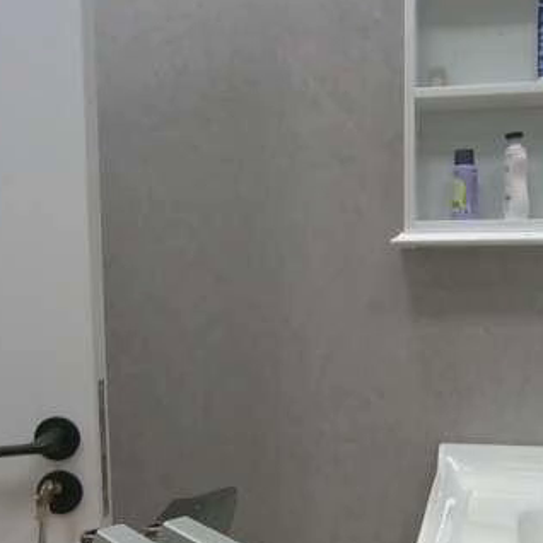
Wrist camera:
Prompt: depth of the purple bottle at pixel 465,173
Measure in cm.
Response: approximately 113.2 centimeters

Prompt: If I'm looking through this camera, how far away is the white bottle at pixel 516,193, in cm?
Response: approximately 112.5 centimeters

